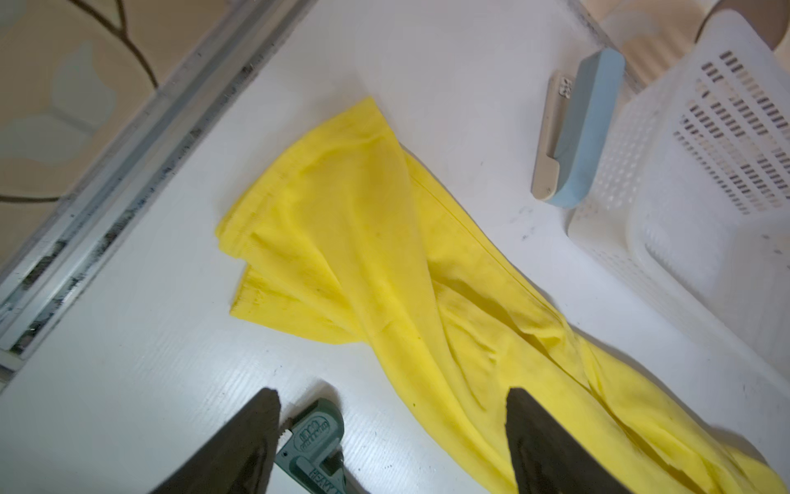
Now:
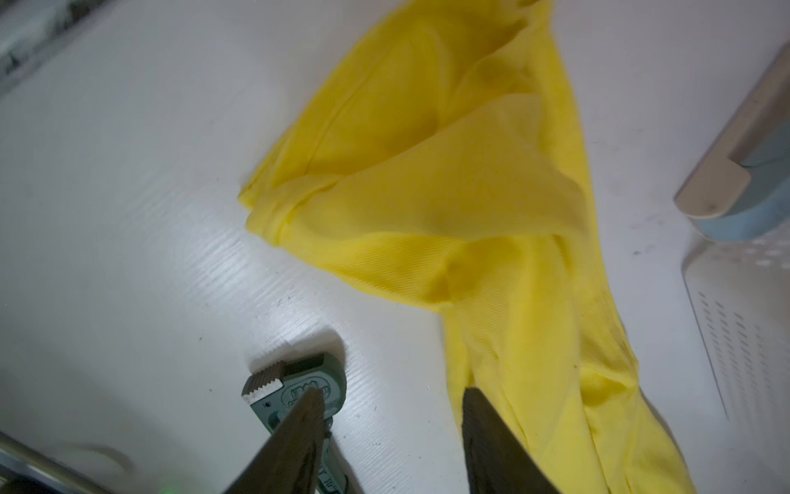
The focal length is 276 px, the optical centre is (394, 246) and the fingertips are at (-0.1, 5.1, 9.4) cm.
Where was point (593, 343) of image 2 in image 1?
[519, 314]
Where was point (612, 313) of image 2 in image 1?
[526, 287]
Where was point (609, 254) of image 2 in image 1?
[505, 246]
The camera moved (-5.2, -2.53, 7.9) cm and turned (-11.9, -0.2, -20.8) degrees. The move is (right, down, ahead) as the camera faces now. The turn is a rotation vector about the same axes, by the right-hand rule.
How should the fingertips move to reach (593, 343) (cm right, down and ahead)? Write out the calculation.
Match in image 1: (519, 314)
Lens distortion: small
Without the rotation = (519, 314) rotated by (11.9, 0.2, 20.8) degrees = (494, 295)
Shift in x = 494 - 593 = -99 px
Pixels from centre = 494 - 394 = 100 px
Depth = (focal length × move right - pixels from centre × move ahead) / shift = (276 × (-5.2) - 100 × 7.9) / (-99) = (-1435.2 - 790) / (-99) = -2225.2 / (-99) = 22.5 cm
Right of the camera ≈ 16.3 cm
Down from the camera ≈ 7.4 cm
Offset = (right, down, depth) - fingertips = (16.3, 7.4, 22.5) - (-0.1, 5.1, 9.4) = (16.4, 2.3, 13.1) cm
Between the fingers? no
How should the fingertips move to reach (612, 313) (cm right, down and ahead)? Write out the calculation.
Match in image 1: (526, 287)
Lens distortion: small
Without the rotation = (526, 287) rotated by (11.9, 0.2, 20.8) degrees = (511, 274)
Shift in x = 511 - 612 = -101 px
Pixels from centre = 511 - 394 = 117 px
Depth = (focal length × move right - pixels from centre × move ahead) / shift = (276 × (-5.2) - 117 × 7.9) / (-101) = (-1435.2 - 924.3) / (-101) = -2359.5 / (-101) = 23.4 cm
Right of the camera ≈ 18.5 cm
Down from the camera ≈ 5.3 cm
Offset = (right, down, depth) - fingertips = (18.5, 5.3, 23.4) - (-0.1, 5.1, 9.4) = (18.6, 0.2, 14.0) cm
Between the fingers? no
